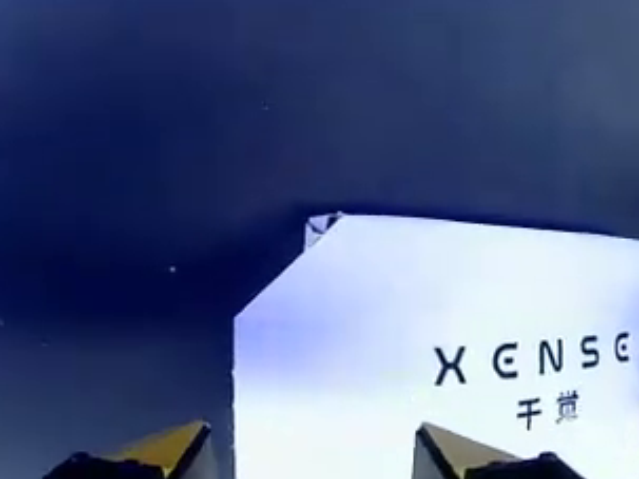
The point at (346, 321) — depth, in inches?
about 6.7 inches
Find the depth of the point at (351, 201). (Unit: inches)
about 8.2 inches
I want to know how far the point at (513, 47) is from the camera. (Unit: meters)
about 0.213 meters
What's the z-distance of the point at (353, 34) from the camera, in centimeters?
about 19.9 centimeters
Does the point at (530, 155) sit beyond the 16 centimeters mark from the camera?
yep
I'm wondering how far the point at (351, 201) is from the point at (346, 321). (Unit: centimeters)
about 6.4 centimeters
